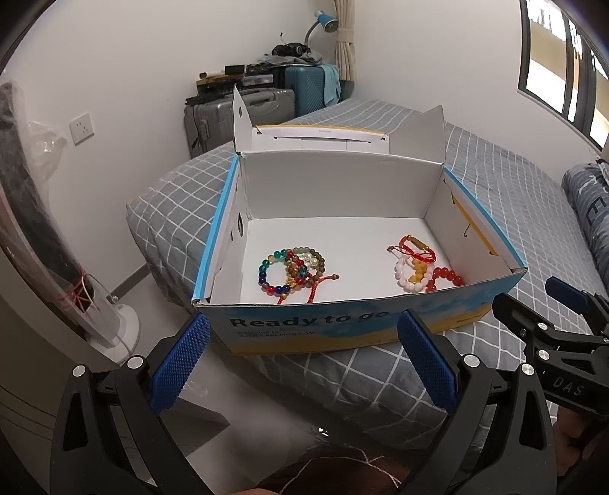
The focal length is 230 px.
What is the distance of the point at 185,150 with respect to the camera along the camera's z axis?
0.866 meters

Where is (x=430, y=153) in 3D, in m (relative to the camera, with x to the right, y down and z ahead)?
(0.237, -0.180, 0.362)

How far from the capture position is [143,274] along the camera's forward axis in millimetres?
932

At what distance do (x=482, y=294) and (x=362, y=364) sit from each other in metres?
0.151

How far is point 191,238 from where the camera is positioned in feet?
1.166

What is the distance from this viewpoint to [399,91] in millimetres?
1027

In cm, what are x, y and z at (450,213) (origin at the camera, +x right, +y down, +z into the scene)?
(23.9, -6.0, 32.1)

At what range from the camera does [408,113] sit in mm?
1001

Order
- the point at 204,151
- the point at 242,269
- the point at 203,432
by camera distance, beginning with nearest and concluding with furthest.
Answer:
1. the point at 242,269
2. the point at 203,432
3. the point at 204,151

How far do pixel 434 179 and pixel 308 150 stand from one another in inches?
8.67

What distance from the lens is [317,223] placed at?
0.380 metres

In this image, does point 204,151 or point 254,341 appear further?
point 204,151

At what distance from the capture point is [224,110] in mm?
674

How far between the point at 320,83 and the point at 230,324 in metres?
1.213

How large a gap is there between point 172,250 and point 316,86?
1.048 metres

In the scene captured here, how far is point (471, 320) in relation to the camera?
0.803ft

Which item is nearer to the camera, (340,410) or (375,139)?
(340,410)

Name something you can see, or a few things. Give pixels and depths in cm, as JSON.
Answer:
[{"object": "open cardboard box", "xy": [305, 331], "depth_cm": 18.3}, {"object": "box lid", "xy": [316, 137], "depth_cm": 51.2}]
